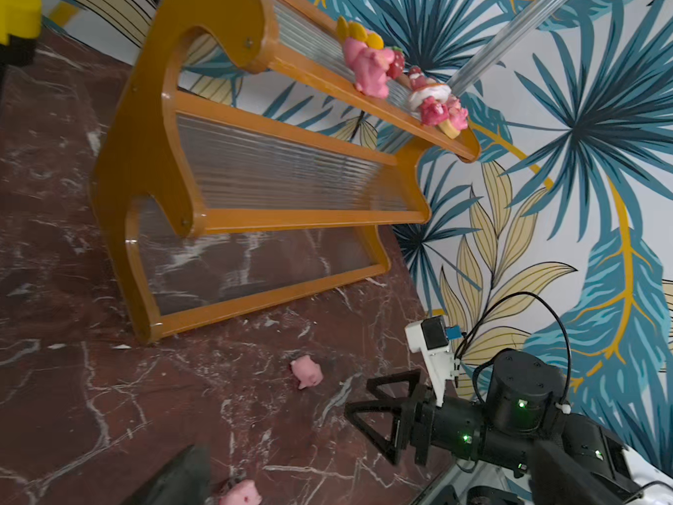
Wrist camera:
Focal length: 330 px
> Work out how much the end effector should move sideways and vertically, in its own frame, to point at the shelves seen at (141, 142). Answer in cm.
Move the gripper 20 cm to the left and 5 cm up.
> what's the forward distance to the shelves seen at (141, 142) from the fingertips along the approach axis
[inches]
10 in more.
